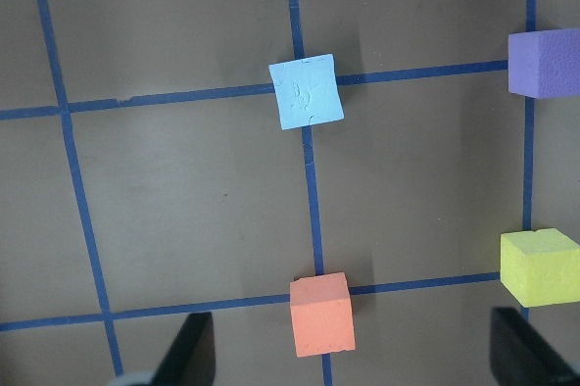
gripper axis vs the pale sky-blue foam cube at (306, 87): inside 0.046 m?
no
